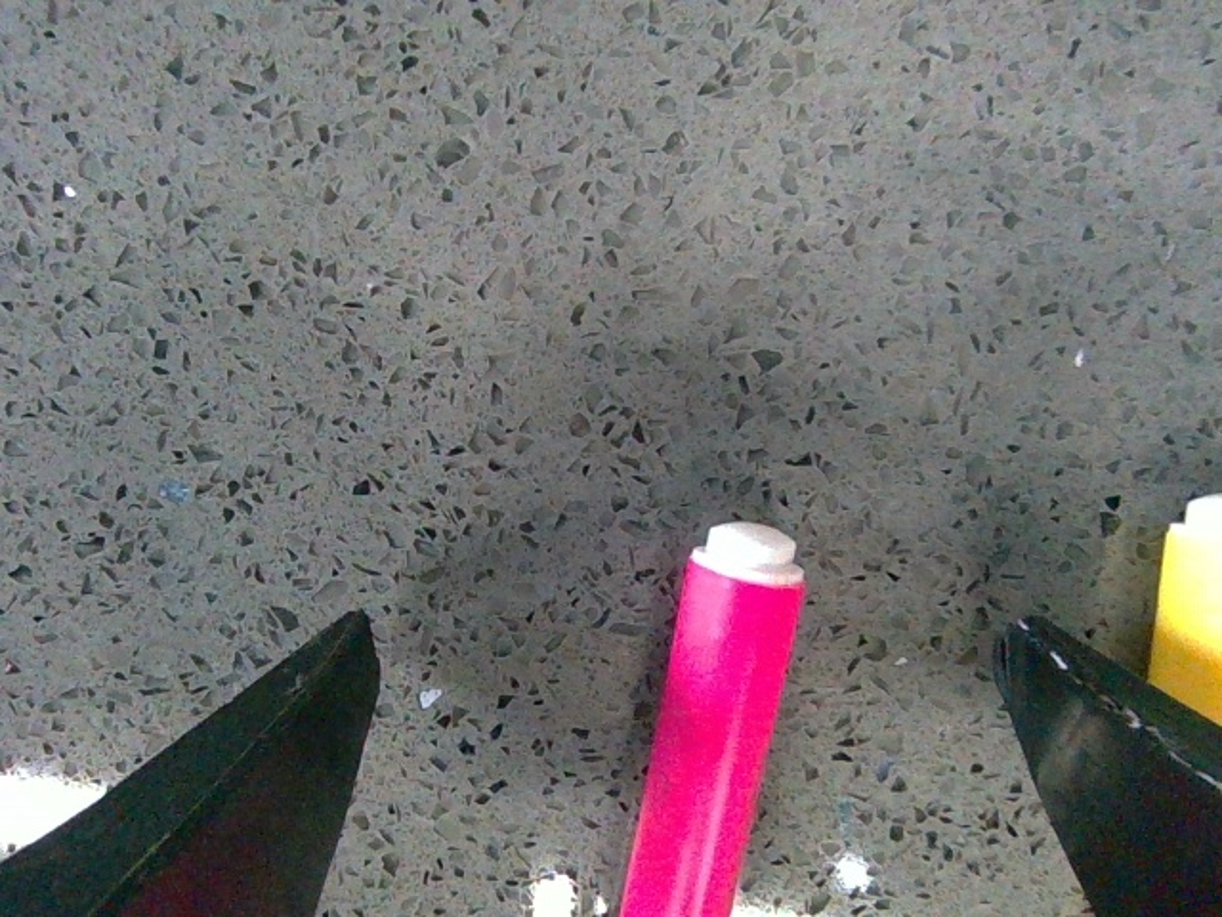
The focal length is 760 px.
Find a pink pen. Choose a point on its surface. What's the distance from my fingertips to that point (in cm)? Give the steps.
Where the fingertips would meet: pixel (671, 638), depth: about 10.0 cm
Pink pen: pixel (716, 726), depth: about 9.7 cm
Ahead = object depth - fingertip depth = 9.7 - 10.0 = -0.3 cm
Right of the fingertips: about 0.6 cm
Down from the fingertips: about 1.1 cm
Distance = sqrt(ahead^2 + right^2 + down^2) = sqrt((-0.3)^2 + 0.6^2 + 1.1^2) = 1.3 cm
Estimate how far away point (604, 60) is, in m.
0.104
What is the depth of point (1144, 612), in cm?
10.5
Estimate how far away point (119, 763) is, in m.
0.111
